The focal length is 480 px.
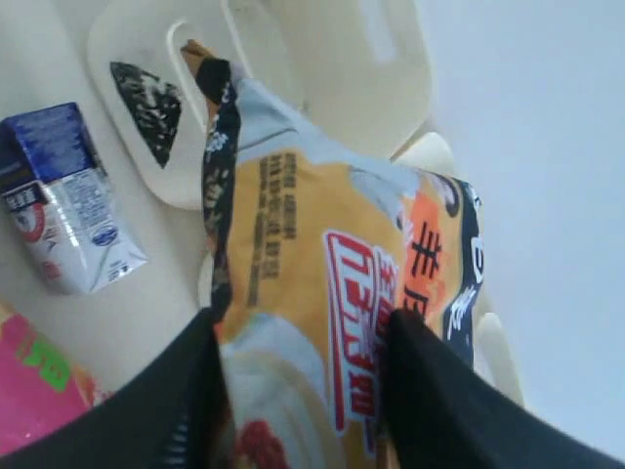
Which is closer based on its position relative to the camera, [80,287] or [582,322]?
[80,287]

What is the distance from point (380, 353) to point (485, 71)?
0.389 metres

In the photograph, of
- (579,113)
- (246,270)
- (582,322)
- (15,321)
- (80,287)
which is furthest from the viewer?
(582,322)

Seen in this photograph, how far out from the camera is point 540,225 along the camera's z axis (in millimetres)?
461

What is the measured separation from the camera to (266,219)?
9.7cm

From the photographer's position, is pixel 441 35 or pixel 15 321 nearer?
pixel 15 321

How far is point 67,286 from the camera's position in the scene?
0.890ft

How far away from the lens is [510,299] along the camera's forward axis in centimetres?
51.1

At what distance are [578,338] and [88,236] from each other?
46.2 centimetres

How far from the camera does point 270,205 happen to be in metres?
0.098

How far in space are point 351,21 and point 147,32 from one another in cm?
24.5

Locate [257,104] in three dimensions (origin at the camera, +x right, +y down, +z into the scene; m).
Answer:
(-0.012, -0.025, 0.108)

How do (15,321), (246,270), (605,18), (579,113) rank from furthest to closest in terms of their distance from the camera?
(579,113), (605,18), (15,321), (246,270)

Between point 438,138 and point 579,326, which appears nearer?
point 438,138

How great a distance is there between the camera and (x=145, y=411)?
0.237 ft

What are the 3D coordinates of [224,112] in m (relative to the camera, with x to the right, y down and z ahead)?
(-0.020, -0.023, 0.108)

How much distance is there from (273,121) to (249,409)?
5.9 centimetres

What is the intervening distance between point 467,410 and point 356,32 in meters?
0.441

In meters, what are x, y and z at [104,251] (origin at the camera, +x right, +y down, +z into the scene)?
(-0.119, 0.022, 0.278)

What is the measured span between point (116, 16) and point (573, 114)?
14.03 inches

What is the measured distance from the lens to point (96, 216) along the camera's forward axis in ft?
0.903

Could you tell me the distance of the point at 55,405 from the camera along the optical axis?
0.222 meters

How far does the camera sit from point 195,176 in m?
0.310
